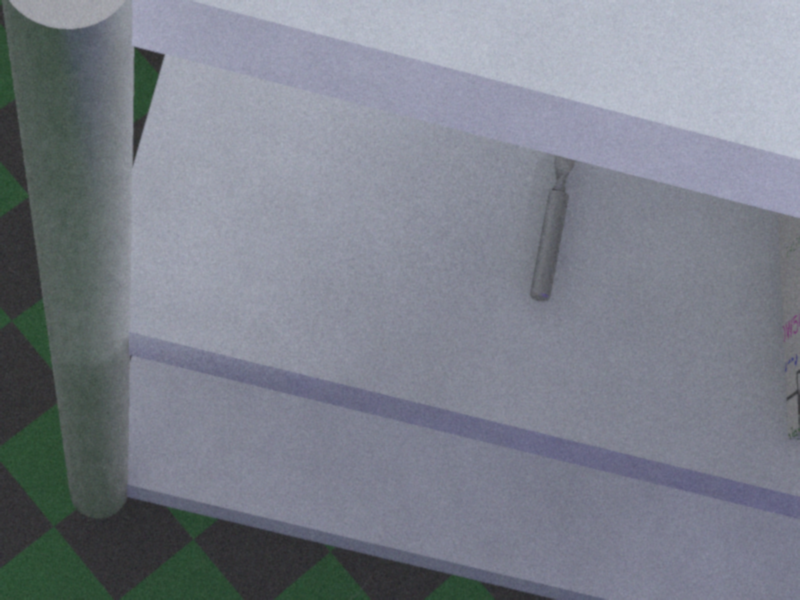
What depth does the camera see the point at (567, 70) at?
A: 23.8 cm B: 40.1 cm C: 67.6 cm D: 113.9 cm
Answer: A
How far off is the point at (521, 528) from the point at (259, 107)?
A: 19.4 cm B: 35.8 cm
Answer: A
In terms of distance from the camera, by what margin does the point at (521, 528) exceed the point at (621, 307)?
A: 14.2 cm B: 9.4 cm
Answer: A
Please report the distance between the lens and the point at (259, 107).
A: 27.9 cm B: 82.7 cm C: 40.0 cm D: 57.5 cm
Answer: C
From this vantage point, how far off is the point at (779, 595)?
A: 35.5 cm B: 54.6 cm
Answer: B
